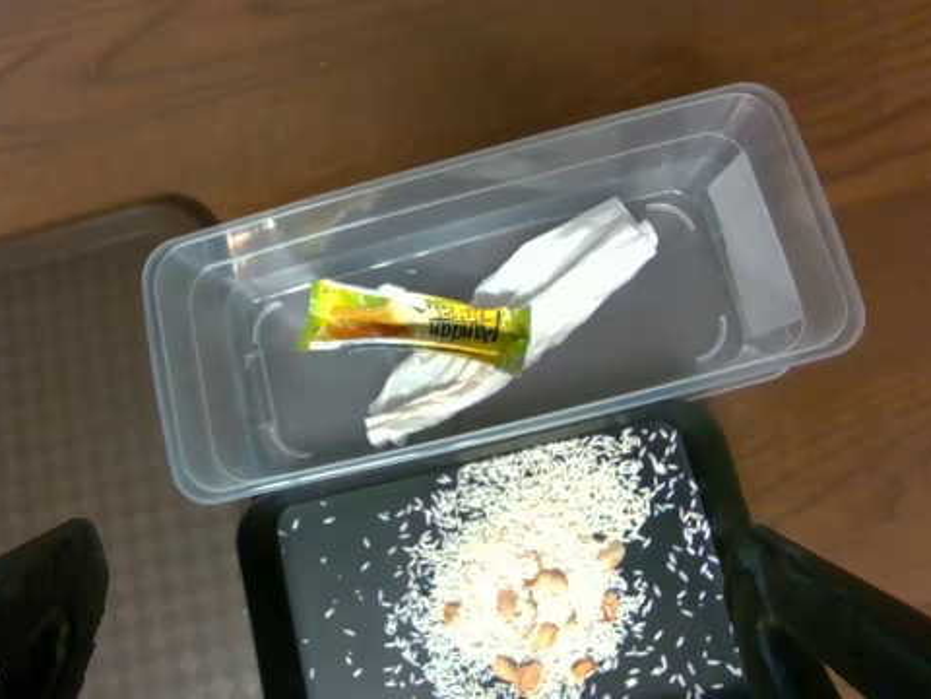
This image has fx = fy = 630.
Query: In the direction the fingers point, how far is the white napkin seen at (565, 270) ahead of the jaws? (in inches) Format: JSON
Result: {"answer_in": 11.0}
Query: How far is the yellow-green sachet wrapper seen at (359, 317) in front of your fingers, counting only the direction they point? (in inches) Format: JSON
Result: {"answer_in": 10.7}
Query: Tell me whether the yellow-green sachet wrapper seen at (359, 317) is left or right of the end effector. Format: JSON
Result: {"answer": "left"}
